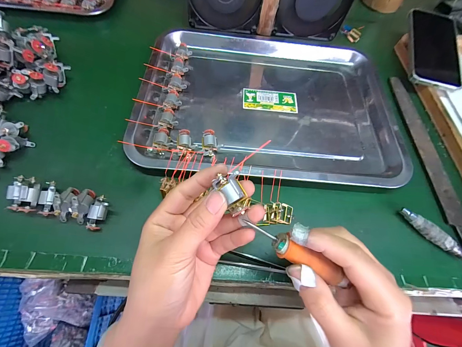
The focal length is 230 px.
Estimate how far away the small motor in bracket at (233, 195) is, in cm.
17.0
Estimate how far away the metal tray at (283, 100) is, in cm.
33.3
